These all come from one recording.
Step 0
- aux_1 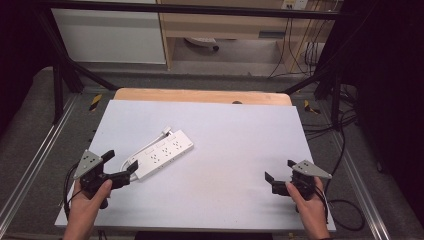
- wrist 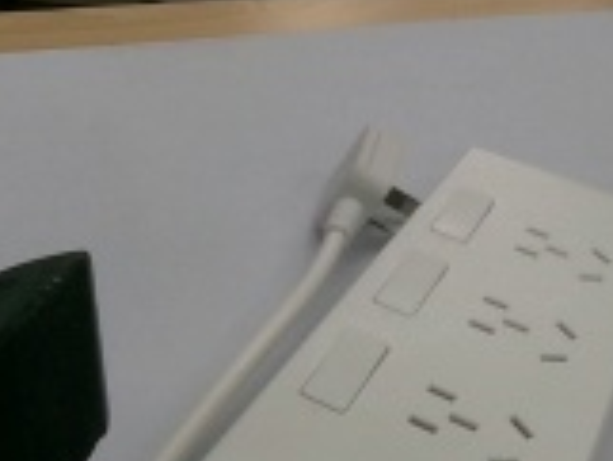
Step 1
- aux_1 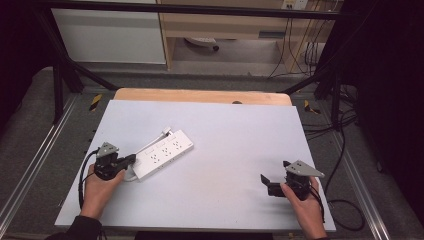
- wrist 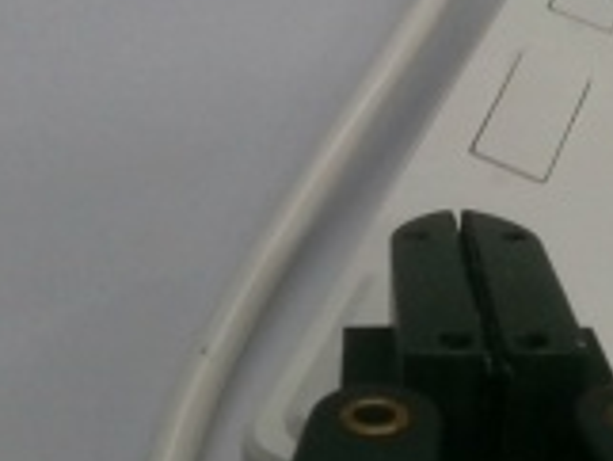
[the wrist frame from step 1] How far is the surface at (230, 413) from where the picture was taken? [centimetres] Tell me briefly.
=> Maybe 13.4 centimetres.
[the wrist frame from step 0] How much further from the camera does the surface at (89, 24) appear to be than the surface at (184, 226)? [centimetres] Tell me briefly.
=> by 17.1 centimetres
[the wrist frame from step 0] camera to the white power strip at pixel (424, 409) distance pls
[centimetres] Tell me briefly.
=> Somewhere near 21.8 centimetres.
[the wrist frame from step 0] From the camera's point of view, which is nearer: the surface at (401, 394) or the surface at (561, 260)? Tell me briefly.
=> The surface at (401, 394), it seems.
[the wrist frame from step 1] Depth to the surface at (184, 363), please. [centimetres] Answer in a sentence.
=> That's 13.3 centimetres.
